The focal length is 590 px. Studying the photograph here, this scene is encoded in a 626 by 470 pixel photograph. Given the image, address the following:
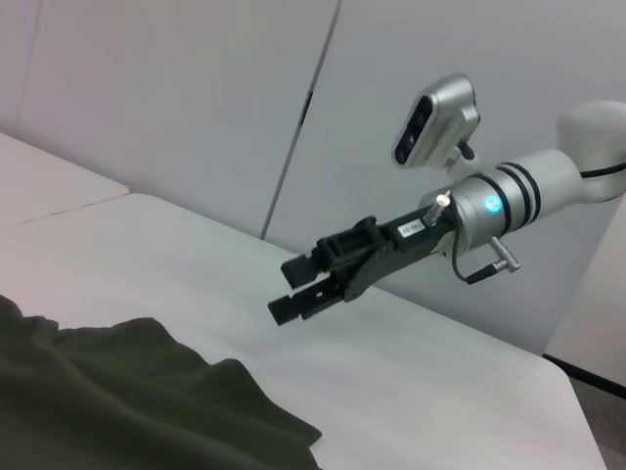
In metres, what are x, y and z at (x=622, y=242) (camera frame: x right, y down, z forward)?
(1.004, 0.011, 1.913)

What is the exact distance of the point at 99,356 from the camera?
1.354 ft

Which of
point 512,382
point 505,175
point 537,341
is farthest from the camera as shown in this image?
point 537,341

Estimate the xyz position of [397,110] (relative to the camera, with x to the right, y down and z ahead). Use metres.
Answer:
(0.108, -0.153, 0.711)

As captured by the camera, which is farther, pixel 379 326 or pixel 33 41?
pixel 33 41

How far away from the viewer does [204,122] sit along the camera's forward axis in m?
0.77

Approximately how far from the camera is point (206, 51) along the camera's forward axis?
747 millimetres

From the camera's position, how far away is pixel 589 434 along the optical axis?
576 mm

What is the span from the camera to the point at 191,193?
80.3cm

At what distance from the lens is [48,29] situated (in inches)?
31.15

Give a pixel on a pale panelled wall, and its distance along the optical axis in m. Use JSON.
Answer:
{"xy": [196, 109], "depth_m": 0.771}

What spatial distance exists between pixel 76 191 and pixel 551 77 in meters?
0.56

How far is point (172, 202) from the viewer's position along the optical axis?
809 mm

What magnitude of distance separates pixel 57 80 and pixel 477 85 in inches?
21.46

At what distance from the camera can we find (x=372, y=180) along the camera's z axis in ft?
2.43

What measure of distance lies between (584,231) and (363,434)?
41.1 centimetres

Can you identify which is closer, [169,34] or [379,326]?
[379,326]

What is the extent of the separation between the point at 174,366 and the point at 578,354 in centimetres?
192.1
